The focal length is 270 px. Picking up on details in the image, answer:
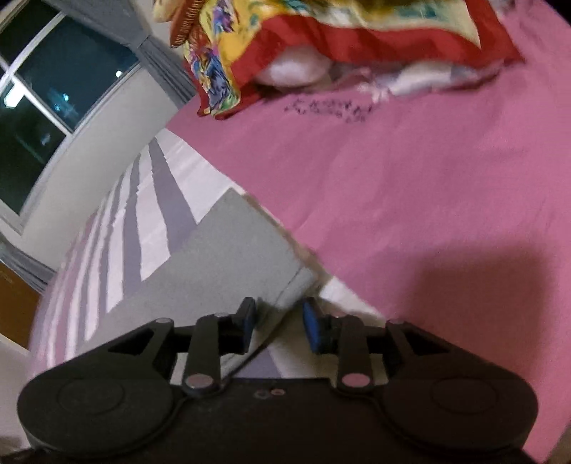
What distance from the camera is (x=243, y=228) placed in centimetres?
21.4

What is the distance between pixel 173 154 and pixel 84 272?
1.333ft

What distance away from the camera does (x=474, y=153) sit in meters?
0.151

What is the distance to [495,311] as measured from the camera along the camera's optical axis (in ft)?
0.320

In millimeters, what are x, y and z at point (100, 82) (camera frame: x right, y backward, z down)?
(-1363, -1334, -1190)

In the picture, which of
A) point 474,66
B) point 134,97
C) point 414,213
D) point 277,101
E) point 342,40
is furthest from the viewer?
point 134,97

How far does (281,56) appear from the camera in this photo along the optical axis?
306mm

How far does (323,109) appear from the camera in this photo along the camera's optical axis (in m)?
0.305

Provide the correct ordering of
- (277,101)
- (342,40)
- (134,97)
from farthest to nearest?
(134,97), (277,101), (342,40)

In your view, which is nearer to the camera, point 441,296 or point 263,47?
point 441,296

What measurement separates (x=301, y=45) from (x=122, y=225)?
1.634 ft

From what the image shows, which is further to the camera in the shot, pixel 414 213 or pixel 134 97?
pixel 134 97

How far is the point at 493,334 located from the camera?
0.093 m

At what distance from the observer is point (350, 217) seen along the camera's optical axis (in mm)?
186

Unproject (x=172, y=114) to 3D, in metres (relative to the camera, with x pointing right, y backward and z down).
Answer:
(-0.841, -1.700, -0.975)

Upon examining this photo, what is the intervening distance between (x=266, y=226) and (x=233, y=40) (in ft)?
1.135

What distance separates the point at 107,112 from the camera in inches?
57.00

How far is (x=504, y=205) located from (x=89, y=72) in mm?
2311

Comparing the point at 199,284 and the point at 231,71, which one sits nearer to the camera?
the point at 199,284

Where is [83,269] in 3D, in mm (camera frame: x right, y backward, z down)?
(-567, -591, 75)

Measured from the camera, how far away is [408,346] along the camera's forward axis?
0.070 meters

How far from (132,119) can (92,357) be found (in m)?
2.076

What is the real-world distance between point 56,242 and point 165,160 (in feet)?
5.980
